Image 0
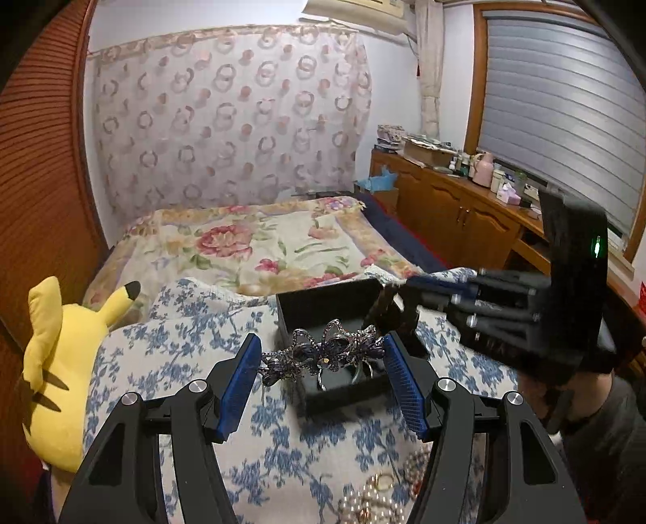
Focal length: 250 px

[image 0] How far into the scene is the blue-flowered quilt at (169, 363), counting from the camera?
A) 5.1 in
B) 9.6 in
B) 9.6 in
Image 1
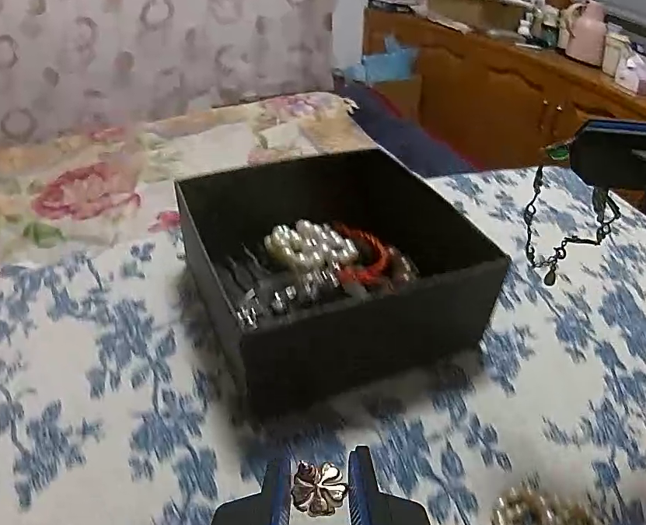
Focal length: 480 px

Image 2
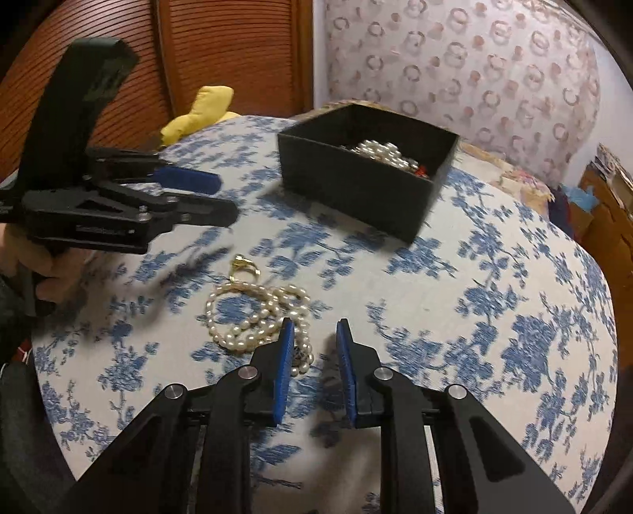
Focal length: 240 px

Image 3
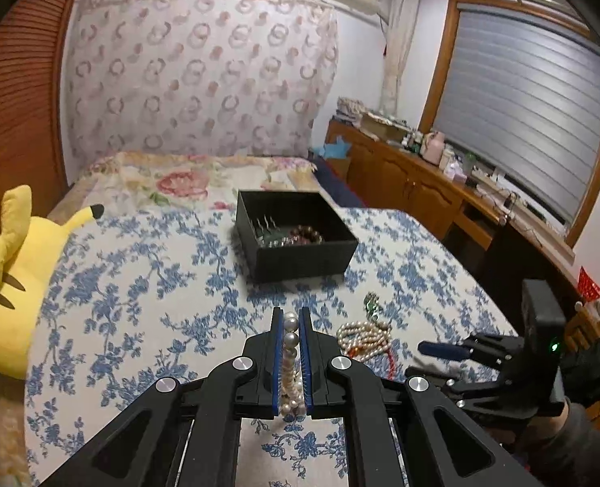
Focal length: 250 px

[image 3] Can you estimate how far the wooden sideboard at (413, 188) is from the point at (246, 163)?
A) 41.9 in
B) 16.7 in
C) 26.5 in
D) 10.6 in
A) 41.9 in
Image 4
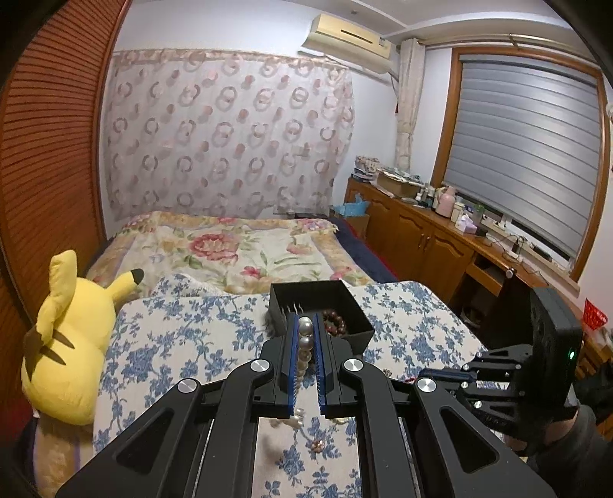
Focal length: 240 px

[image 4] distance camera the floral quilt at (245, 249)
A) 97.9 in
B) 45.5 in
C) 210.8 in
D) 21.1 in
B) 45.5 in
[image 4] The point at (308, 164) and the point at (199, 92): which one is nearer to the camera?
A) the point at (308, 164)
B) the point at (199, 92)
B) the point at (199, 92)
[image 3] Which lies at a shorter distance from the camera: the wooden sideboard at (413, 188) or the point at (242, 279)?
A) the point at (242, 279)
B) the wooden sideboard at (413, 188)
A) the point at (242, 279)
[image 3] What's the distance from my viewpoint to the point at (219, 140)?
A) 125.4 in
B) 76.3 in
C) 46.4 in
B) 76.3 in
